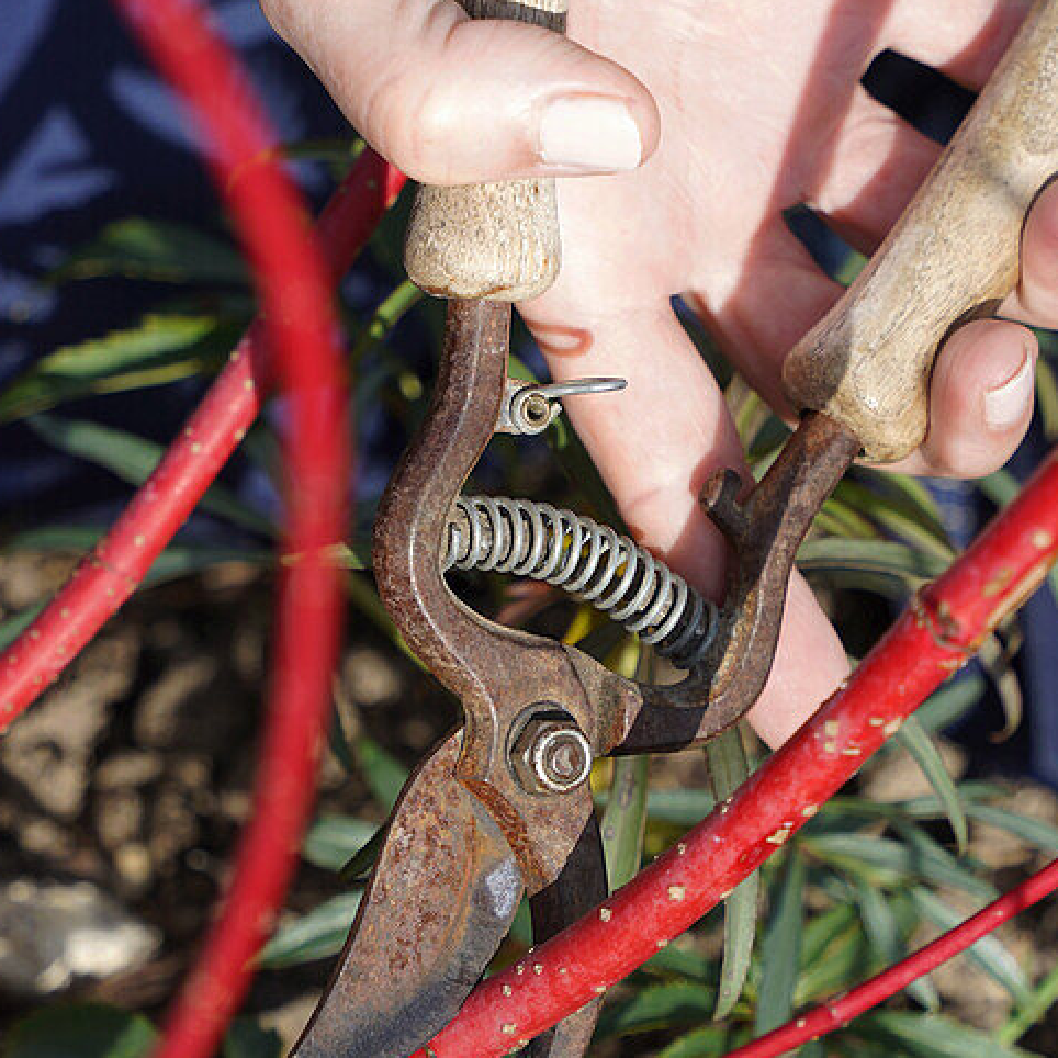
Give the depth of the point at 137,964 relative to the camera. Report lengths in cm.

47.5 centimetres

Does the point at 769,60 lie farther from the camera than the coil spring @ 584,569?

Yes

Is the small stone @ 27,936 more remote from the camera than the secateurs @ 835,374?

Yes

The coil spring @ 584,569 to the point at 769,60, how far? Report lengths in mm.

126 millimetres

